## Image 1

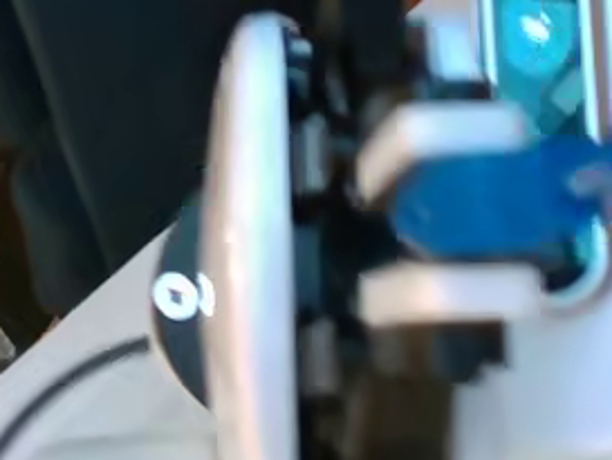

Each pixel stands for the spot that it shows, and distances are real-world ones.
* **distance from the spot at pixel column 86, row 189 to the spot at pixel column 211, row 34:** 0.4 metres.
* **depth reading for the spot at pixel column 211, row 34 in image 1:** 2.4 metres.
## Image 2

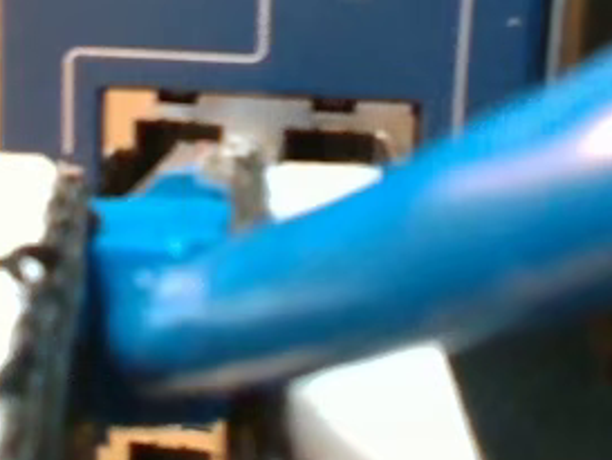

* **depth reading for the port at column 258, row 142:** 0.1 metres.
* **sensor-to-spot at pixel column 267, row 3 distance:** 0.1 metres.
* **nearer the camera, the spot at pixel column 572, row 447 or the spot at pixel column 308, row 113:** The spot at pixel column 572, row 447.
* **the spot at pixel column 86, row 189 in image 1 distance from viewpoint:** 2.4 metres.
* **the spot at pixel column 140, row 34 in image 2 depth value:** 0.1 metres.
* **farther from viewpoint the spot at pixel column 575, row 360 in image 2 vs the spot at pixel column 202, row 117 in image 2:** The spot at pixel column 202, row 117 in image 2.
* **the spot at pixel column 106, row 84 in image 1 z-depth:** 2.2 metres.
